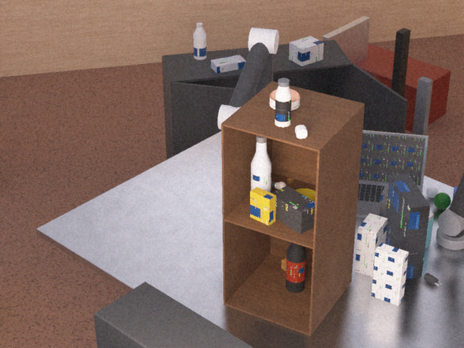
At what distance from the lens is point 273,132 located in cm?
259.2

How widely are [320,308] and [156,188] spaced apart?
0.935 meters

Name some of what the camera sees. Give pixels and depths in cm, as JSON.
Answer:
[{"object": "ball", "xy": [441, 201], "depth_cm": 337.0}]

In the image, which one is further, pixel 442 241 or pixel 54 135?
pixel 54 135

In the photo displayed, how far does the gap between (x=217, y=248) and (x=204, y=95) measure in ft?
4.361

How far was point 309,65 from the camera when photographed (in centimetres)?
455.3

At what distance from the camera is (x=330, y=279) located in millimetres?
2870

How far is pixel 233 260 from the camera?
9.624ft

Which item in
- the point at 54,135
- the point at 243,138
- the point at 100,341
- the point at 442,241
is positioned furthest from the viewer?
the point at 54,135

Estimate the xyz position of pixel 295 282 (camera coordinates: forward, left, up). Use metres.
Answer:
(2.981, -0.196, -0.335)

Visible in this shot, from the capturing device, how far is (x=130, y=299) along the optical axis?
2157 mm

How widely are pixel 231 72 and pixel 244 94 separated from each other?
1.309 meters

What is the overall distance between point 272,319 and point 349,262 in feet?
1.010

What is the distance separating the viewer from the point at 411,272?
3.056 meters

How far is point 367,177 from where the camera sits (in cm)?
353.1

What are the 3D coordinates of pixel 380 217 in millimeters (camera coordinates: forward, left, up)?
(3060, -470, -139)

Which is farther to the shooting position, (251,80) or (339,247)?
(251,80)

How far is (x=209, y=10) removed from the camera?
649.6 centimetres
